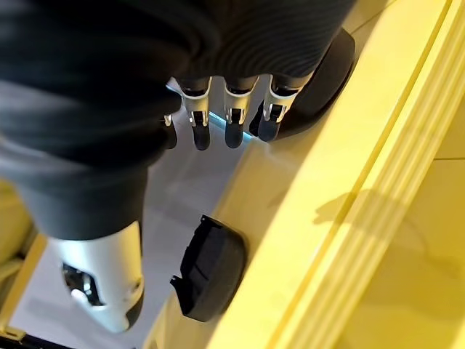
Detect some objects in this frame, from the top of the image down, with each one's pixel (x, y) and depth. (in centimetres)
1. black plastic part: [330, 77], 29.5 cm
2. black plastic part: [234, 131], 18.8 cm
3. black plastic part: [268, 131], 16.8 cm
4. black plastic part: [201, 137], 18.9 cm
5. yellow plastic crate: [319, 210], 23.1 cm
6. black plastic part: [226, 297], 30.8 cm

